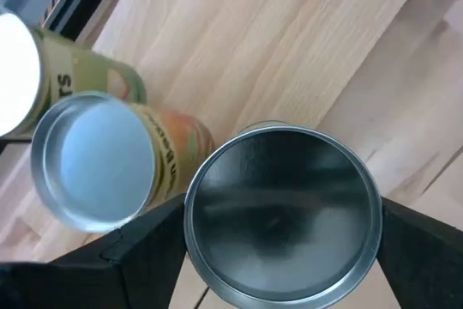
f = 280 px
The distance separating the held can at <283, 225> from the fingertips is 0.6 inches.
